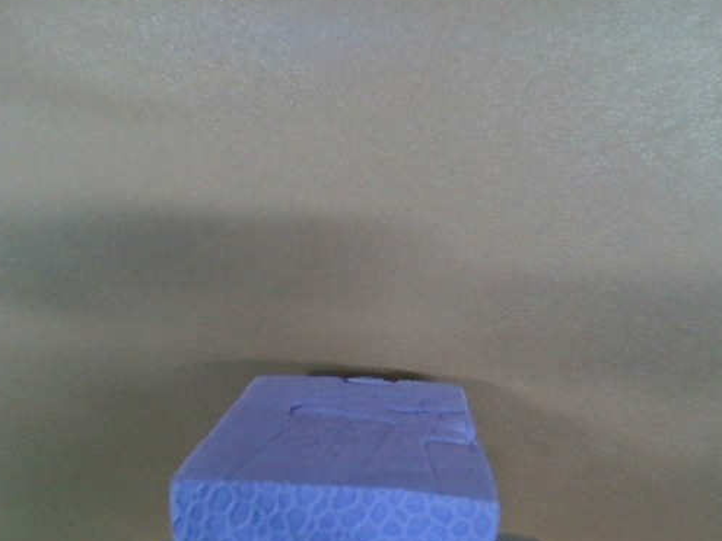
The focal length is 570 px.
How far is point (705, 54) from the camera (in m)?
0.15
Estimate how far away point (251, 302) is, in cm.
18.3
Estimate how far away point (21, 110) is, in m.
0.18
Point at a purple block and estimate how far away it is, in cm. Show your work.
Position in the image: (333, 486)
Endpoints: (173, 480), (497, 507)
Size in the image = √((497 - 173)² + (507 - 480)²) = 325 px
True size ≈ 6.0 cm
Depth = focal length × true size / size in the image = 570 × 6.0 / 325 = 10.5 cm
